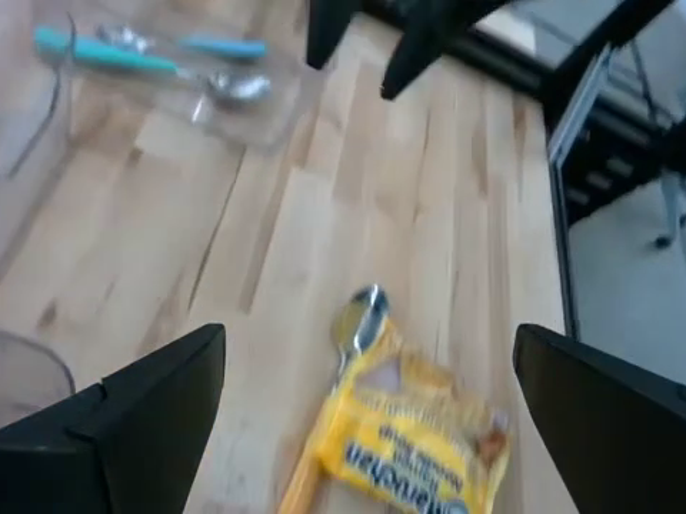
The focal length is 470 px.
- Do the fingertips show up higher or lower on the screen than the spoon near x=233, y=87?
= lower
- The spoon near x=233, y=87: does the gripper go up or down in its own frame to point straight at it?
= up
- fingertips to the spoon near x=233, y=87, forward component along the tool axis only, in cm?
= 37.7
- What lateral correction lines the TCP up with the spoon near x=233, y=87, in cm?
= left by 10.5
